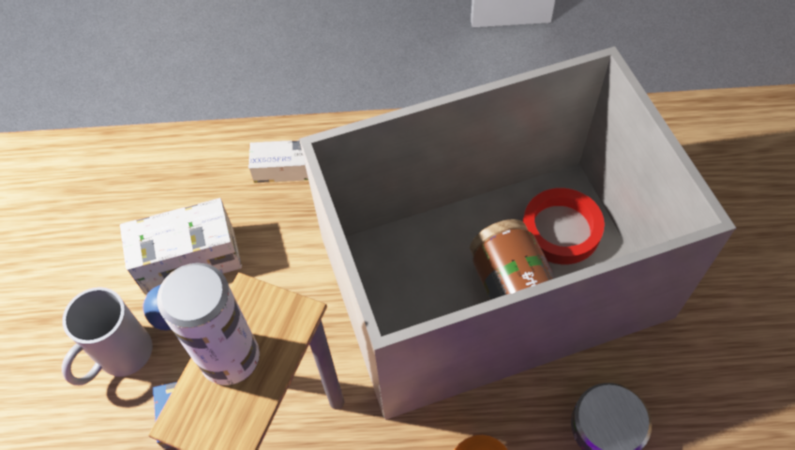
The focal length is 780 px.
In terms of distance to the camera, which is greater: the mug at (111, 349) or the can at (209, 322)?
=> The mug
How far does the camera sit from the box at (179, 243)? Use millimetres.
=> 963 millimeters
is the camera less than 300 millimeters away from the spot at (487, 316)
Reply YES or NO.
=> NO
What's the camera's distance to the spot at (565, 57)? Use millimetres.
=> 2297 millimeters
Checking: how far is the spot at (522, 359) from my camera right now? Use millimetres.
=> 902 millimeters
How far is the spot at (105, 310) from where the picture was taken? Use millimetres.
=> 940 millimeters
